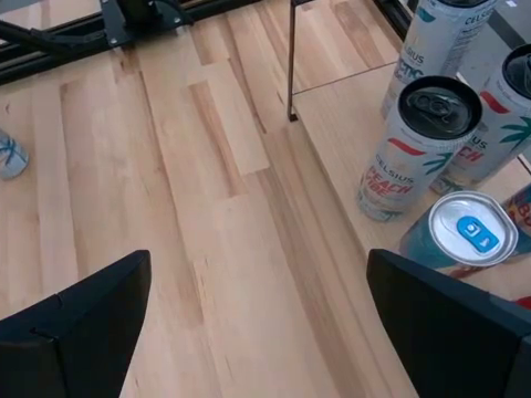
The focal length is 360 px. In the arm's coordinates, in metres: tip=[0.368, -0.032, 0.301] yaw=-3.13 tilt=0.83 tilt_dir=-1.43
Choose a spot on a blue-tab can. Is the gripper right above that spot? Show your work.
Blue-tab can: pixel (459, 241)
Where the gripper would land: (280, 348)
Gap right in the picture ~ 0.122 m
Gap up in the picture ~ 0.049 m
Picture right, in the arm's axes = (cos(yaw), sin(yaw)) = (cos(-3.13), sin(-3.13)) = (-1.000, -0.012)
Picture up, in the arm's axes = (-sin(yaw), cos(yaw)) = (0.012, -1.000)
Move = gap right * picture right + gap up * picture up = 0.122 * (-1.000, -0.012) + 0.049 * (0.012, -1.000) = (-0.121, -0.050) m
New position = tip + move = (0.368, -0.032) + (-0.121, -0.050) = (0.247, -0.082) m
Distance to move = sqrt((-0.121)**2 + (-0.050)**2) = 0.131 m
Lined up (within 0.02 m)? 0.131 >= 0.02, so no
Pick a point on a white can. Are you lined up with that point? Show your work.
White can: pixel (449, 21)
Where the gripper would land: (280, 348)
Gap right in the picture ~ 0.156 m
Gap up in the picture ~ 0.231 m
Picture right, in the arm's axes = (cos(yaw), sin(yaw)) = (cos(-3.13), sin(-3.13)) = (-1.000, -0.012)
Picture up, in the arm's axes = (-sin(yaw), cos(yaw)) = (0.012, -1.000)
Move = gap right * picture right + gap up * picture up = 0.156 * (-1.000, -0.012) + 0.231 * (0.012, -1.000) = (-0.153, -0.233) m
New position = tip + move = (0.368, -0.032) + (-0.153, -0.233) = (0.215, -0.265) m
Distance to move = sqrt((-0.153)**2 + (-0.233)**2) = 0.279 m
Lined up (within 0.02 m)? 0.279 >= 0.02, so no
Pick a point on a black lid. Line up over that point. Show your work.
Black lid: pixel (437, 103)
Where the gripper would land: (280, 348)
Gap right in the picture ~ 0.122 m
Gap up in the picture ~ 0.143 m
Picture right, in the arm's axes = (cos(yaw), sin(yaw)) = (cos(-3.13), sin(-3.13)) = (-1.000, -0.012)
Picture up, in the arm's axes = (-sin(yaw), cos(yaw)) = (0.012, -1.000)
Move = gap right * picture right + gap up * picture up = 0.122 * (-1.000, -0.012) + 0.143 * (0.012, -1.000) = (-0.120, -0.144) m
New position = tip + move = (0.368, -0.032) + (-0.120, -0.144) = (0.248, -0.176) m
Distance to move = sqrt((-0.120)**2 + (-0.144)**2) = 0.187 m
Lined up already (within 0.02 m)? 0.187 >= 0.02, so no
